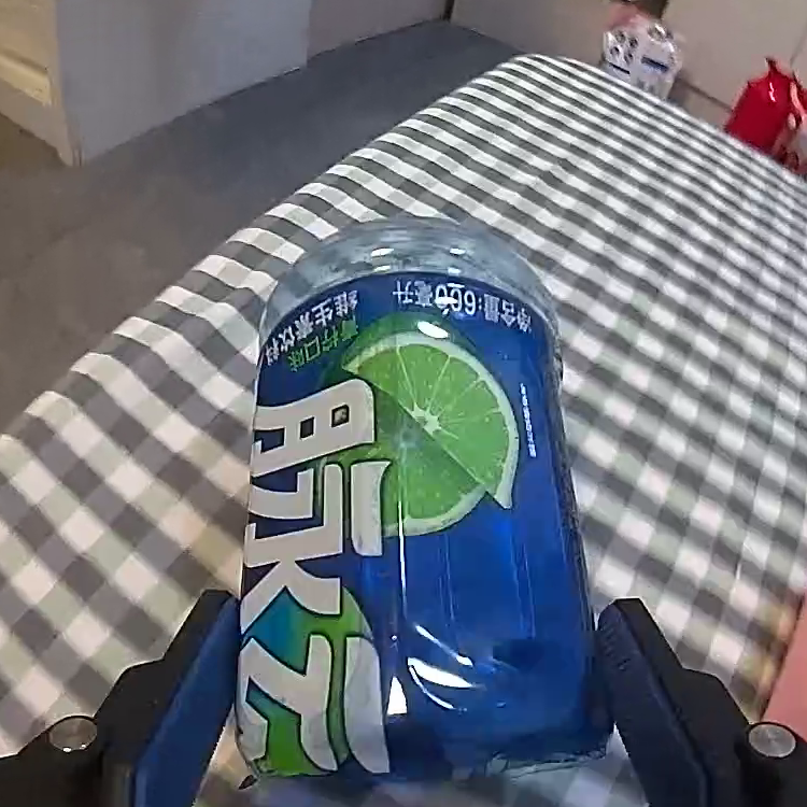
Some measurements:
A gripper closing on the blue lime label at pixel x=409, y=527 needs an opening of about 5.6 cm.
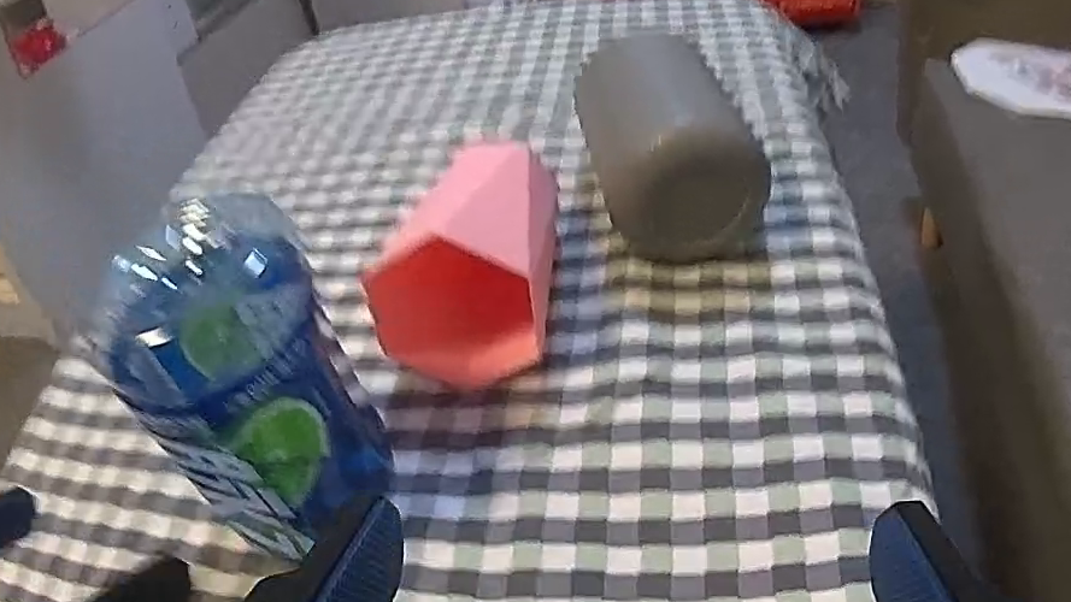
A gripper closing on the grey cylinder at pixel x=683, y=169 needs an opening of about 6.4 cm.
